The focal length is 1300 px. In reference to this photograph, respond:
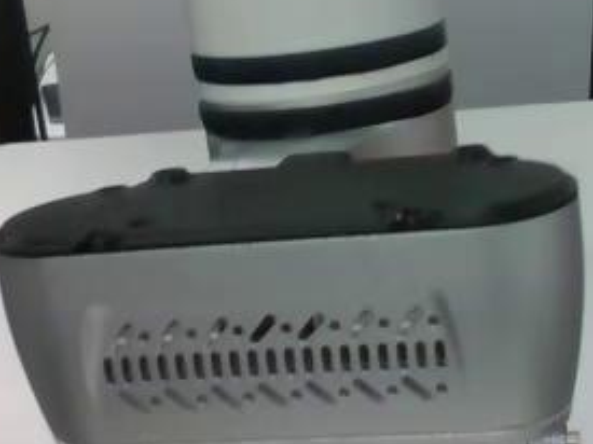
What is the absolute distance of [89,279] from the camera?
252 mm

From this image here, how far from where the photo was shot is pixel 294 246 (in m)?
0.240

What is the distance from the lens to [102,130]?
0.950 metres

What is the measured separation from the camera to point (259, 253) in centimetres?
24.2

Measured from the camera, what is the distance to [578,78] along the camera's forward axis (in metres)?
0.949

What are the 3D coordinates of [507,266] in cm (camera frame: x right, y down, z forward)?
(3.8, 0.8, 23.4)

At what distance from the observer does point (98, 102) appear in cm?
93.9

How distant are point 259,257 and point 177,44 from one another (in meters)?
0.693

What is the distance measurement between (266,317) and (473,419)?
1.72 inches

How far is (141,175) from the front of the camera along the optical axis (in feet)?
2.539

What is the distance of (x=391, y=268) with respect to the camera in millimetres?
238

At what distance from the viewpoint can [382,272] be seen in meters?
0.239

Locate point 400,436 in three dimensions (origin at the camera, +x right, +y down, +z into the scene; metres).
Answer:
(0.020, 0.041, 0.253)

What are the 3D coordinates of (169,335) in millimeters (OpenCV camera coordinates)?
(-24, 21, 253)

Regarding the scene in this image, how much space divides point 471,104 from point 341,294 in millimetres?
736
